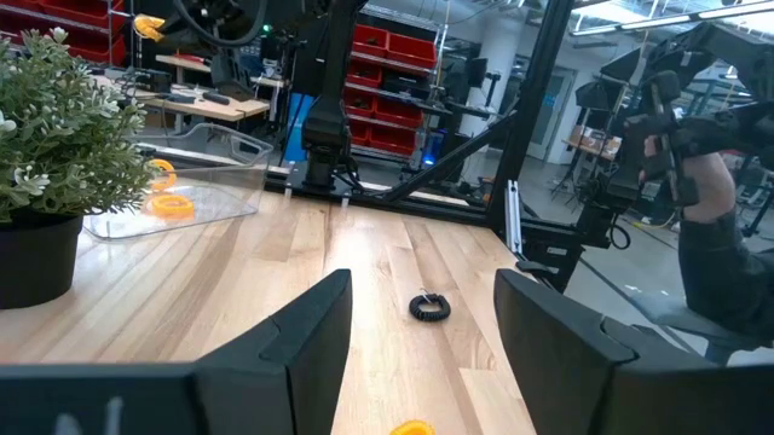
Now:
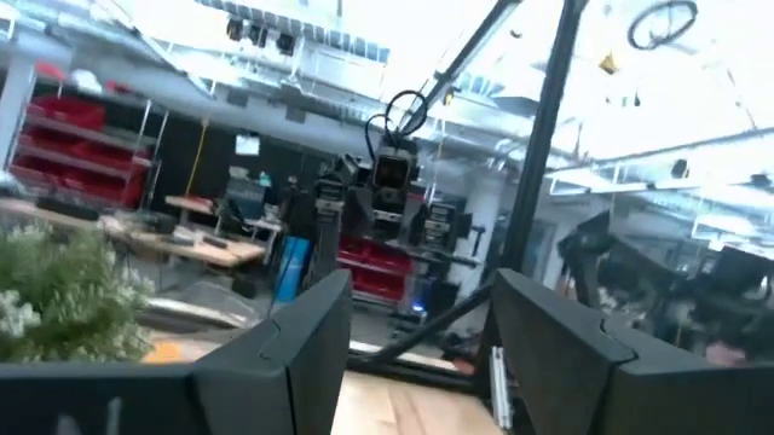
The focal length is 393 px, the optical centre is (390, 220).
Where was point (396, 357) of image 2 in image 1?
[408, 194]
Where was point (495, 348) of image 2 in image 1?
[510, 182]
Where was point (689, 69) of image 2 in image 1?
out of view
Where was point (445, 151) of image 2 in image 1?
out of view
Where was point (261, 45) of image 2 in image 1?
out of view
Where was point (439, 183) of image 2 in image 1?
[451, 25]
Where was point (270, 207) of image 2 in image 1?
[269, 62]
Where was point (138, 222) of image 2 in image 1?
[132, 81]
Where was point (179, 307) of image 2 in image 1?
[190, 154]
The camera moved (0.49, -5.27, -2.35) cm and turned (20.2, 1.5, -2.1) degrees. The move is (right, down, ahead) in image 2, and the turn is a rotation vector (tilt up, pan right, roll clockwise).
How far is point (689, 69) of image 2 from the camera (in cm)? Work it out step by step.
Same point in image 1: out of view, so can't triangulate
Depth: about 344.9 cm
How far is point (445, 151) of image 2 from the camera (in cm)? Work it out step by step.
Same point in image 1: out of view, so can't triangulate
Depth: about 459.0 cm
